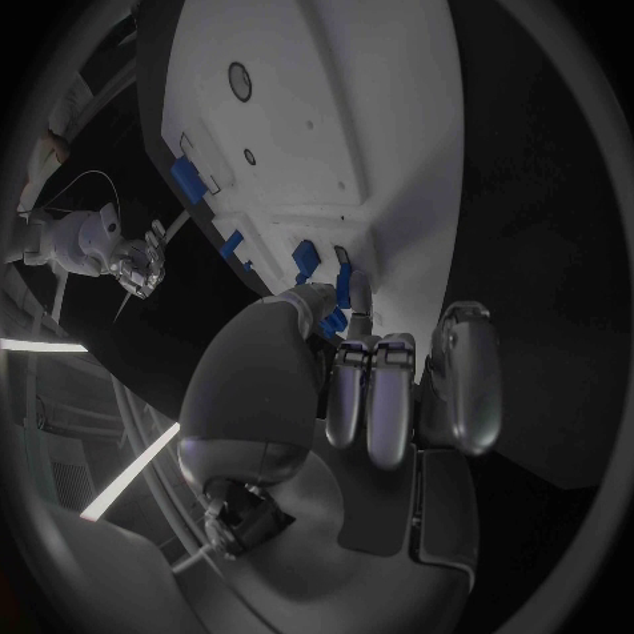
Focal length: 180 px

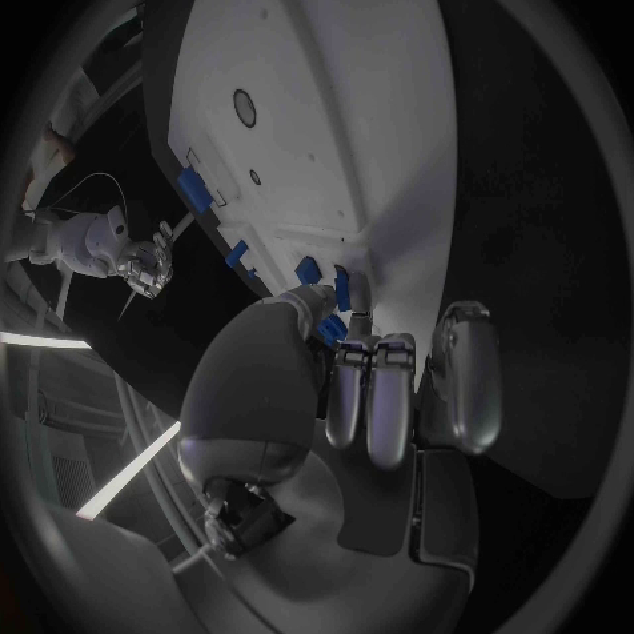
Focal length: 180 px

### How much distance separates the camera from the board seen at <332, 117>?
62 mm

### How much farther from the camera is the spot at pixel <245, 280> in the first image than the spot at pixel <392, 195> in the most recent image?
598 mm

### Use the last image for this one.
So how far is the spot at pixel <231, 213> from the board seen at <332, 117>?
247 mm

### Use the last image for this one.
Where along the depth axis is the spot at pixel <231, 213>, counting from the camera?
252 mm

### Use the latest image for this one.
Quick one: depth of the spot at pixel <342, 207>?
95 mm

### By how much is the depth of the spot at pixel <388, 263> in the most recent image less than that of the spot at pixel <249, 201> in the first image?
74 mm

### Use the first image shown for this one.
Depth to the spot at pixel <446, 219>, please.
70 mm

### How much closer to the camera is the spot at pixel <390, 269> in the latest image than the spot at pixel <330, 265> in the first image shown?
43 mm

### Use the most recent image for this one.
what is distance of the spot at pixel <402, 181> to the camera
70 mm

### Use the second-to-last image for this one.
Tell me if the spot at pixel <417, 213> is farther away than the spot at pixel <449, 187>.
Yes

